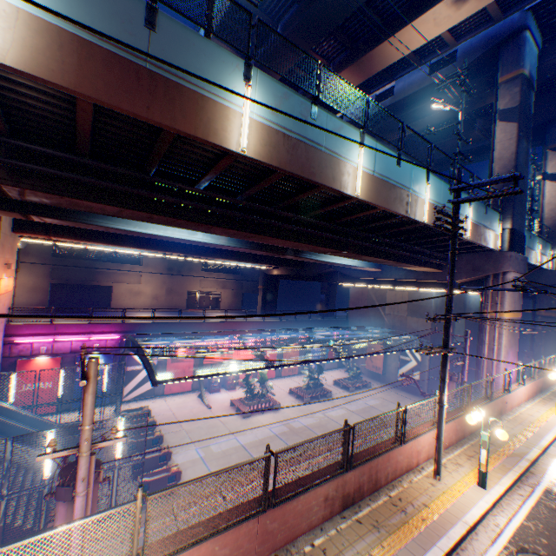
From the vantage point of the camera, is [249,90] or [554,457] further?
[554,457]

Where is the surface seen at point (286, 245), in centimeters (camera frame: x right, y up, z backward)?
(44, 174, -1485)

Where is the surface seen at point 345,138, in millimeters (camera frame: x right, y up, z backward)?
(1174, 2431, -4848)

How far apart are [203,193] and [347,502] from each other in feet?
34.9

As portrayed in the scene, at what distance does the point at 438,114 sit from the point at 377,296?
2181cm

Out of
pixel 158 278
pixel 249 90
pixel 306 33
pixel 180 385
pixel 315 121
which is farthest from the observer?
pixel 158 278

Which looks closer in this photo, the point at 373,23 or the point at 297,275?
the point at 373,23

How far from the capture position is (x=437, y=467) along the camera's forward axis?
8.82 metres

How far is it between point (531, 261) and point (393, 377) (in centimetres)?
1941

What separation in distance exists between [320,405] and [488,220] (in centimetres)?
2135

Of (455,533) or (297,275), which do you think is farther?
(297,275)

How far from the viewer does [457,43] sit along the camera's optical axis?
2059cm

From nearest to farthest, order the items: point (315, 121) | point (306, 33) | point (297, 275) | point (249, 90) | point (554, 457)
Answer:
point (249, 90), point (315, 121), point (554, 457), point (306, 33), point (297, 275)

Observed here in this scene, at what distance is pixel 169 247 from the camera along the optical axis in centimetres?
2597

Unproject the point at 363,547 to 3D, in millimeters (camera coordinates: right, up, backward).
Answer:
(1935, -6099, -6285)

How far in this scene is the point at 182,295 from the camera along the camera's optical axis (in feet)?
158

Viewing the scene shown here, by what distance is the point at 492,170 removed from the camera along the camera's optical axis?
66.6 feet

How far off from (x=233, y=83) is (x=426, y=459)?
13.5m

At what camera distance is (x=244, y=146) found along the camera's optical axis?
7.68 m

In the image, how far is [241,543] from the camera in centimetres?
550

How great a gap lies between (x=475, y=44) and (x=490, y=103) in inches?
391

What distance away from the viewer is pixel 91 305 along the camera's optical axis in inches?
1658

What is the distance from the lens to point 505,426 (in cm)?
1293
